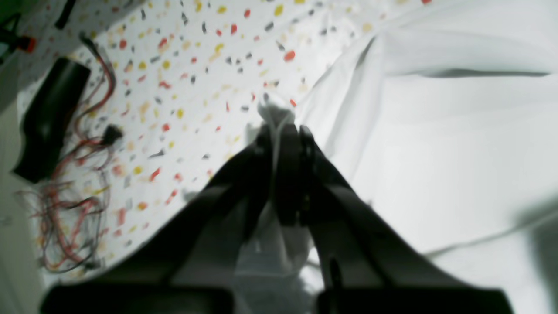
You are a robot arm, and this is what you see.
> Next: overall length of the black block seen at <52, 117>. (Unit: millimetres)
184 millimetres
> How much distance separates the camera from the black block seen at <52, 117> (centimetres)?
33.0 centimetres
